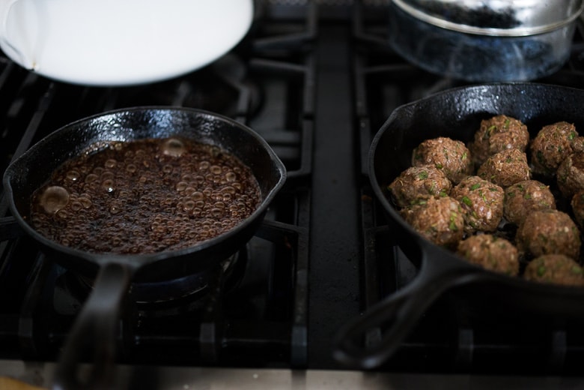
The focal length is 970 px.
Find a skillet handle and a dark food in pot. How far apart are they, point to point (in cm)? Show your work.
Skillet handle: at (399, 313), depth ≈ 56.9 cm
Dark food in pot: at (145, 196), depth ≈ 71.3 cm
Offset in the image plane ≈ 18.4 cm
Depth offset = 71.3 − 56.9 = 14.4 cm
Distance = √(offset in the image plane² + depth offset²) = √(18.4² + 14.4²) = 23.4 cm
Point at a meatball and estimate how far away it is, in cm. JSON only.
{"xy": [419, 184], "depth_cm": 69.9}
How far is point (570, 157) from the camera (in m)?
0.720
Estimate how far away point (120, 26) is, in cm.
76.4
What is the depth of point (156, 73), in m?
0.799
